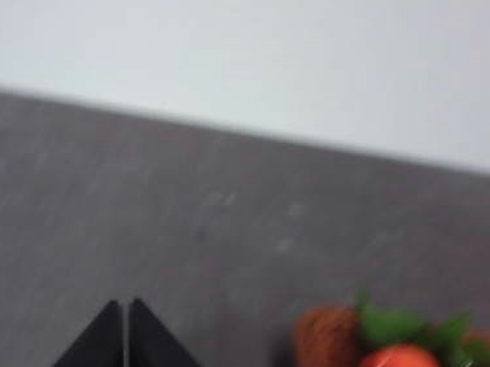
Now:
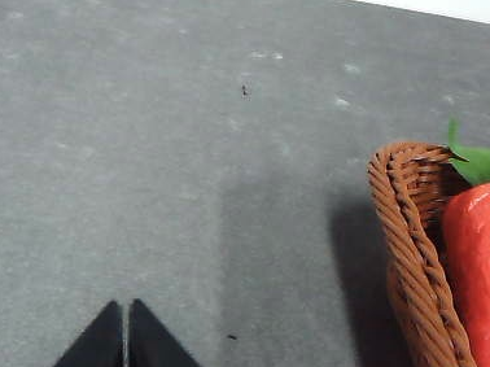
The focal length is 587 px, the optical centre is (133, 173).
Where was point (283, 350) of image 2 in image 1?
out of view
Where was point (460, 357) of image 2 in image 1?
out of view
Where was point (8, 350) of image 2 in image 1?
out of view
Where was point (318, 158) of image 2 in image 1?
[263, 302]
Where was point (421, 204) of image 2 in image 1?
[341, 355]
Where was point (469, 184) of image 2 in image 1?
[376, 341]
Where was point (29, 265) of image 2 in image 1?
out of view
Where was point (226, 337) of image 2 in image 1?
out of view
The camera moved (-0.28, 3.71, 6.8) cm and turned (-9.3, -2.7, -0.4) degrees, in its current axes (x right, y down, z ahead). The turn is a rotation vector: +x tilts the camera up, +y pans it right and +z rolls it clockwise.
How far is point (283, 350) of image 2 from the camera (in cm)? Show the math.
Same point in image 1: out of view, so can't triangulate
Depth ≈ 27.0 cm
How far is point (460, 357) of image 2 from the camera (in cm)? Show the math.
Same point in image 1: out of view, so can't triangulate
Depth ≈ 19.2 cm
